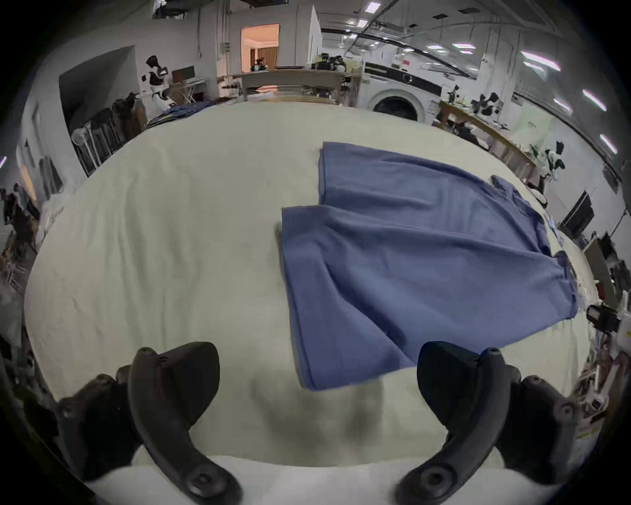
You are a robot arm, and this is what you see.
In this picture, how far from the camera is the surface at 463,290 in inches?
Somewhere near 5.9 inches.
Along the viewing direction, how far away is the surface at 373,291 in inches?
About 5.6 inches from the camera.
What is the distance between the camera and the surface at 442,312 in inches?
About 5.3 inches.
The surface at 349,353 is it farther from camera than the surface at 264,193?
no
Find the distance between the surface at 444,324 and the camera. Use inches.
Around 5.0 inches.
